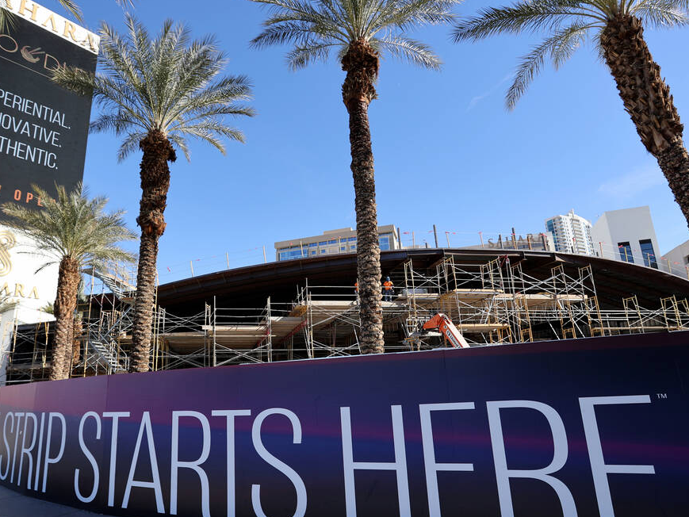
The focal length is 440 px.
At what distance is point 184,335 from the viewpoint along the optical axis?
839 inches

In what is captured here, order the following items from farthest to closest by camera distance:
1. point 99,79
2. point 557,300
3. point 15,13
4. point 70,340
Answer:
point 15,13 → point 557,300 → point 70,340 → point 99,79

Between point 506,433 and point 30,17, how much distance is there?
61236 millimetres

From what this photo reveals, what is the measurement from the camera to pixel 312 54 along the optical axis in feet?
50.7

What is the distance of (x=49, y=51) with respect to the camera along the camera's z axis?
46.3 meters

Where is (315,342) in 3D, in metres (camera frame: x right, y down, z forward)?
(-1.39, 3.94, 20.13)

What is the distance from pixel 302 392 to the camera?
4932 millimetres

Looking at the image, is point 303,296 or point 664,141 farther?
point 303,296

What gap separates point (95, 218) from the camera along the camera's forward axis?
63.5 ft

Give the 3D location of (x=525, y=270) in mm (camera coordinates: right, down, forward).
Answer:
(10807, 849, 28290)

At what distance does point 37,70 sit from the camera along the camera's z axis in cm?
4499

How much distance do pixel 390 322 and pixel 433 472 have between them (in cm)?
1924

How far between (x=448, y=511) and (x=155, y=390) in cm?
394

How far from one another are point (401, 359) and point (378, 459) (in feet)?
3.41

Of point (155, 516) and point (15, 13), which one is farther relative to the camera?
point (15, 13)

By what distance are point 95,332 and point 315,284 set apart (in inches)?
504

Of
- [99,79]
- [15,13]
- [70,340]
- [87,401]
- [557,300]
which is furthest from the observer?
[15,13]

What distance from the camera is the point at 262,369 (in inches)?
202

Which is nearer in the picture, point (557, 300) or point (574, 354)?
point (574, 354)

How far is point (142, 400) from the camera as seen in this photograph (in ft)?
18.9

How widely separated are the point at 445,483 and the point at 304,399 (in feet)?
5.43

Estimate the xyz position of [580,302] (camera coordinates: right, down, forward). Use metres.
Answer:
(13.90, 2.73, 28.05)

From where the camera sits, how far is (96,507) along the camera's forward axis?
5.84 metres
